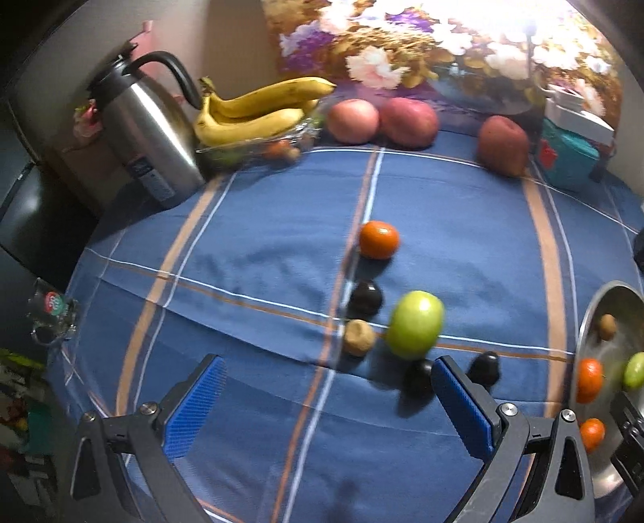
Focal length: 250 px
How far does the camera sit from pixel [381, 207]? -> Roughly 245 mm
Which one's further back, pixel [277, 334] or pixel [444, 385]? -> Pixel [277, 334]
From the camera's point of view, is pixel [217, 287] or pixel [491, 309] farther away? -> Pixel [217, 287]
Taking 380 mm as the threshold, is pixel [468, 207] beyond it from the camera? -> No
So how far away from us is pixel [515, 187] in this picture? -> Roughly 222 mm
